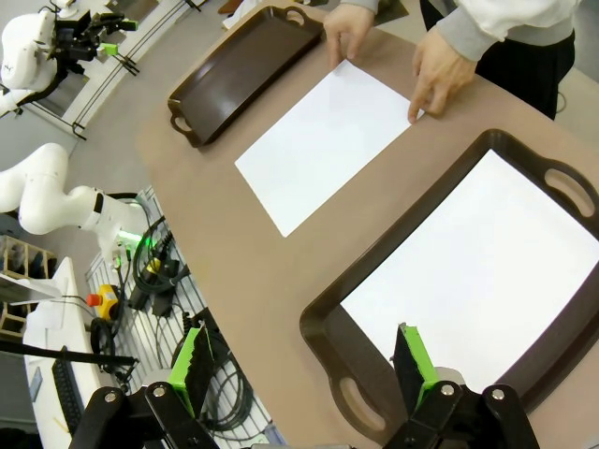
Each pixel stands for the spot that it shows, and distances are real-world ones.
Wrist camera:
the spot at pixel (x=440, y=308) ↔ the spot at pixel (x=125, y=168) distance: 2.793 metres
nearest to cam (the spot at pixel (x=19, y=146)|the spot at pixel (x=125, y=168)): the spot at pixel (x=125, y=168)
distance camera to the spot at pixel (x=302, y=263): 0.500 metres
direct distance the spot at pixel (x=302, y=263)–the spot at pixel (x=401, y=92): 0.325 metres
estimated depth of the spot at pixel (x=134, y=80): 3.180 metres
